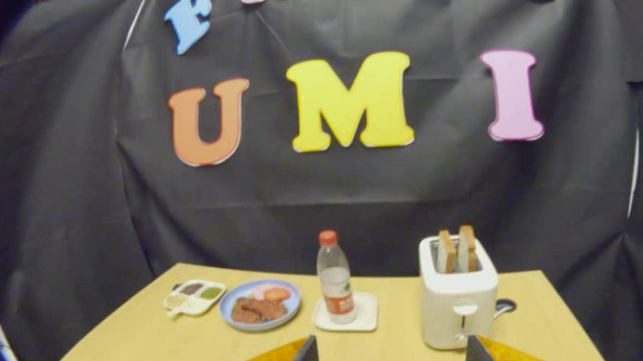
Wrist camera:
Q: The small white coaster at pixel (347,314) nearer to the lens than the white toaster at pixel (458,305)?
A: nope
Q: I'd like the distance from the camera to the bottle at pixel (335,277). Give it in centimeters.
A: 52.9cm
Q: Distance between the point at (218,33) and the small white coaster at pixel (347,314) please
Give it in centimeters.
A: 108.1cm
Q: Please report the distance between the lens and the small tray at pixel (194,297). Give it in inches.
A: 26.9in
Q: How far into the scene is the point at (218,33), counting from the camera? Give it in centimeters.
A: 90.8cm
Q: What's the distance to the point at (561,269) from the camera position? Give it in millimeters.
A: 683mm
